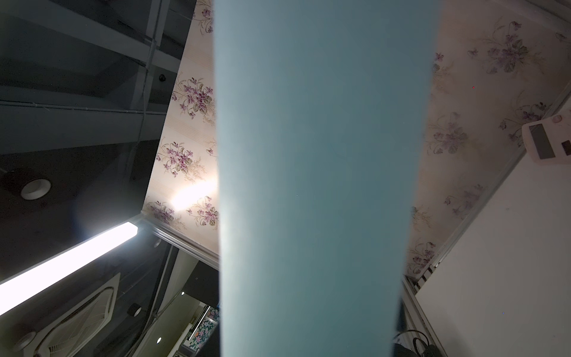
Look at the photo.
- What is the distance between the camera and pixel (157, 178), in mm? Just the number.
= 736
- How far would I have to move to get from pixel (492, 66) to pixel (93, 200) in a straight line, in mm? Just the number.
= 3630
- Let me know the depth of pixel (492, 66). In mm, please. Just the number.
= 514
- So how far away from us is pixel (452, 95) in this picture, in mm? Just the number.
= 544
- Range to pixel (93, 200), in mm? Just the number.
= 2522
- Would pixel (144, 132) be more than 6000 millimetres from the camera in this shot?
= No
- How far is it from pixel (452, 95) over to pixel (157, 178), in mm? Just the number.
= 970
